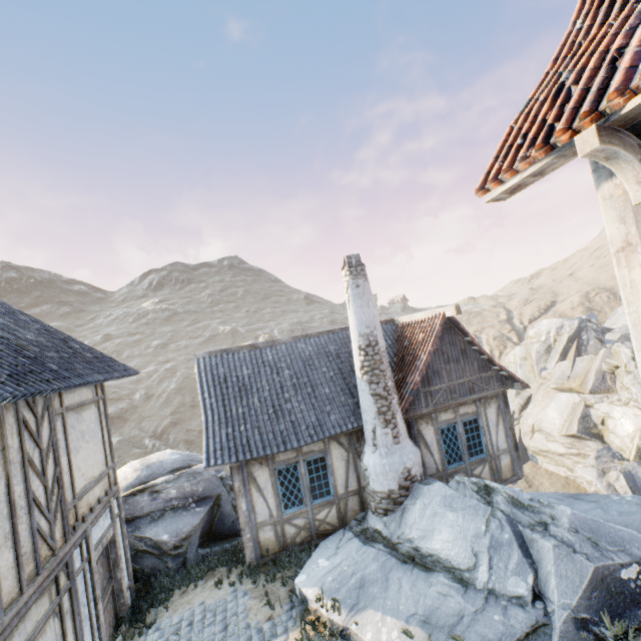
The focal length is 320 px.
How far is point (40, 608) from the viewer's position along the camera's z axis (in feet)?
15.8

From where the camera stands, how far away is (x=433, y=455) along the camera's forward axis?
991cm

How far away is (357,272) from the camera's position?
941 cm

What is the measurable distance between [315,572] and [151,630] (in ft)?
12.8

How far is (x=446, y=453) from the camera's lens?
33.0ft

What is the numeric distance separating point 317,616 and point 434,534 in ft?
10.0

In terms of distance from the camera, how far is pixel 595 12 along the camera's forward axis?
3.17 meters

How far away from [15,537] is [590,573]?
30.1 ft

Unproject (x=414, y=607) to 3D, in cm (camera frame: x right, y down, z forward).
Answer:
(183, 561, 627)

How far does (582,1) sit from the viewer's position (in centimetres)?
371

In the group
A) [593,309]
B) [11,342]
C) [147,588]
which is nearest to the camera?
[11,342]

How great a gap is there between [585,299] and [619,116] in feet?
186

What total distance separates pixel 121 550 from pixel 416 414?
8540mm

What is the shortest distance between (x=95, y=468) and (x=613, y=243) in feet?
32.1

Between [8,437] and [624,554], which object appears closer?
[8,437]

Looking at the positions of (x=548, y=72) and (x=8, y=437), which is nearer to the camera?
(x=548, y=72)

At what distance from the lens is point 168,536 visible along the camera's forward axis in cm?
921

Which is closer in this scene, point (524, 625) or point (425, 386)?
point (524, 625)

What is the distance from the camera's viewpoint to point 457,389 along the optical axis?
10.2 m

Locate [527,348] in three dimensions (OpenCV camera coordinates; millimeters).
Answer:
(23534, 3134, 36469)

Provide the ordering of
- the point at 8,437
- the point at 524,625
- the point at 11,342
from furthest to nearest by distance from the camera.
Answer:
the point at 11,342 → the point at 524,625 → the point at 8,437

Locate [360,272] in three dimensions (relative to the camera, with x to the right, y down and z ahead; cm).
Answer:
(116, -140, 943)

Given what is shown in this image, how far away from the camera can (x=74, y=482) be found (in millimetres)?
6281
